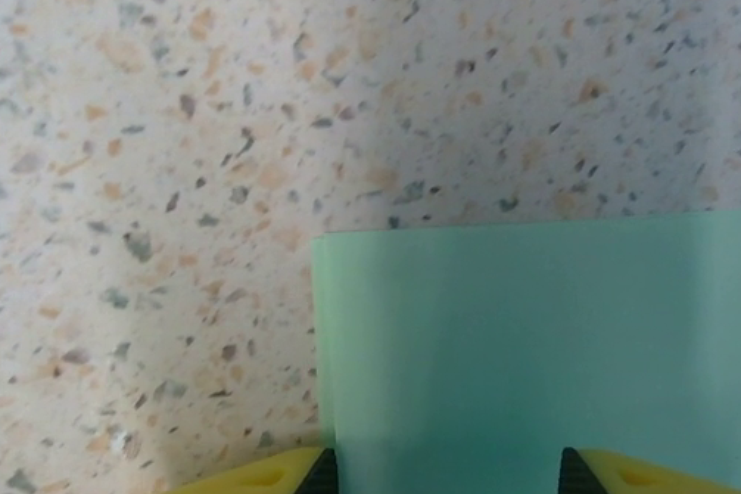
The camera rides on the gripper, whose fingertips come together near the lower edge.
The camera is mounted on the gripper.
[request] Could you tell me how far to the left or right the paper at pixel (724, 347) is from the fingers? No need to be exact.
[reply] Right 6 cm
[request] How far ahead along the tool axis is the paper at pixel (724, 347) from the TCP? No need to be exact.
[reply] 4 cm
